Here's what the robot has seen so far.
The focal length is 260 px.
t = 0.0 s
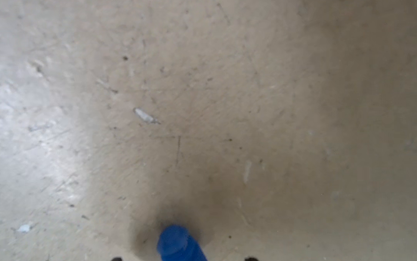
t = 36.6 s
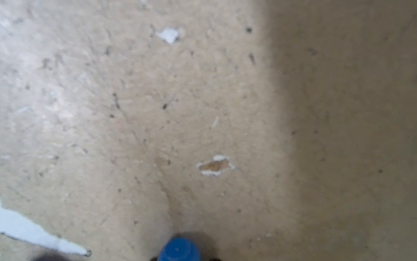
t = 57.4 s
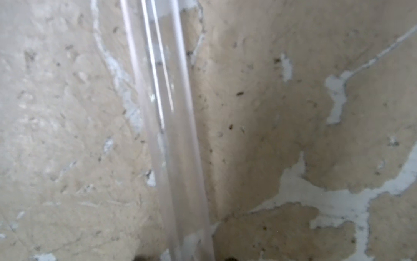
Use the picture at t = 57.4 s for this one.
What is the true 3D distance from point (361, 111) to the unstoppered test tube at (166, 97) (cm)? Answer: 6.5 cm or so.
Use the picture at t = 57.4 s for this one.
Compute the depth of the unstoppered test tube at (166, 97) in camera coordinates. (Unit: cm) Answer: 7.8 cm, roughly.
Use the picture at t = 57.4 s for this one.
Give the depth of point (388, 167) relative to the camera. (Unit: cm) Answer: I'd estimate 10.1 cm.
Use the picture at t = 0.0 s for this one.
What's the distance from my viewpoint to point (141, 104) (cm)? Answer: Roughly 8.2 cm.
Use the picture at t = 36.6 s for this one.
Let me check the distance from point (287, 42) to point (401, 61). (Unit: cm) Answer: That's roughly 3.3 cm.
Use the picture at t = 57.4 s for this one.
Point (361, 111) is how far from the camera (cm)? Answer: About 9.2 cm from the camera.
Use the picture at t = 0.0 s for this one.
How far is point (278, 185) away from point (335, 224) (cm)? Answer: Estimated: 3.8 cm.
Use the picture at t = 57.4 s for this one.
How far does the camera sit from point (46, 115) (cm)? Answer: Close to 7.3 cm.
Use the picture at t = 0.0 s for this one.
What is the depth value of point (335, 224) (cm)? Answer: Estimated at 12.4 cm.
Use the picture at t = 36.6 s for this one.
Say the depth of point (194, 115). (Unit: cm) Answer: Somewhere near 7.1 cm.
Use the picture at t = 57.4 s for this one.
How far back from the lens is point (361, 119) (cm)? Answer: It's roughly 9.3 cm from the lens.
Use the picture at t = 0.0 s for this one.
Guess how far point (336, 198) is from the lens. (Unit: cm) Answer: It's 11.8 cm away.
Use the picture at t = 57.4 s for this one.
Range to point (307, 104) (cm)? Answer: About 8.7 cm.
